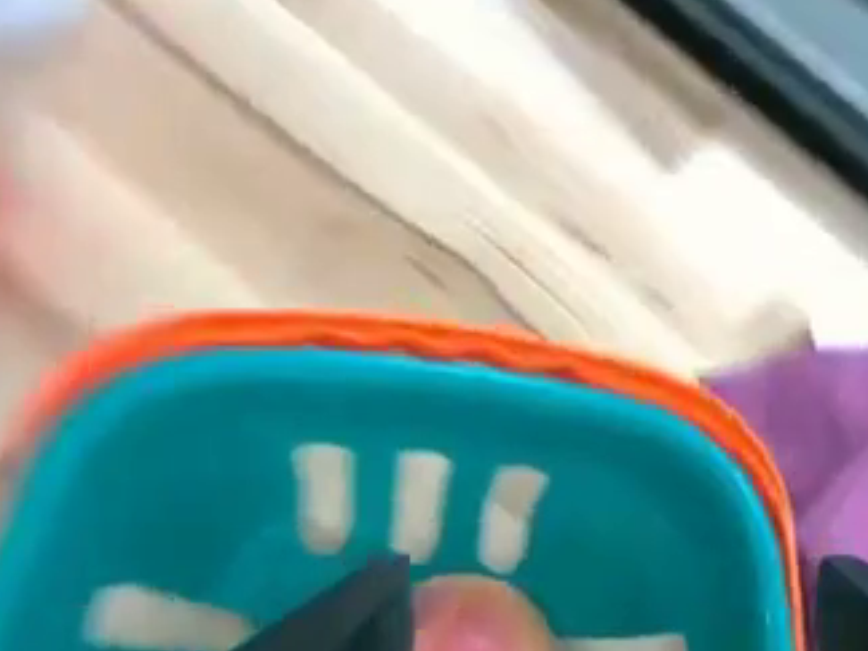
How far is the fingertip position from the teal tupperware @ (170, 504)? Around 14.7 centimetres
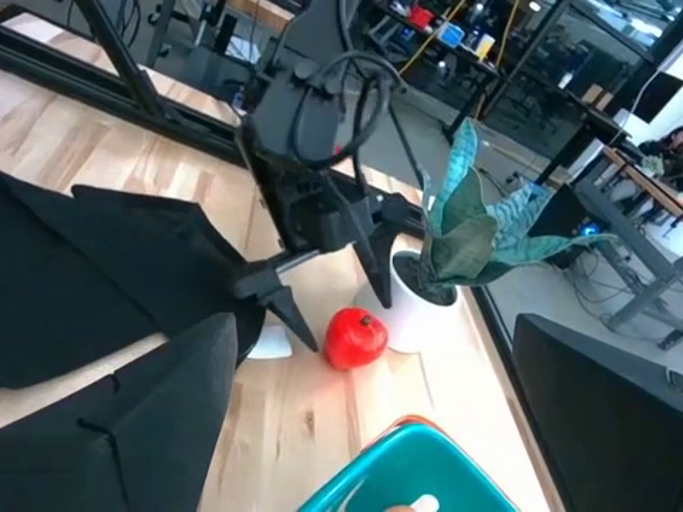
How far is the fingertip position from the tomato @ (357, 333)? Around 31.4 centimetres
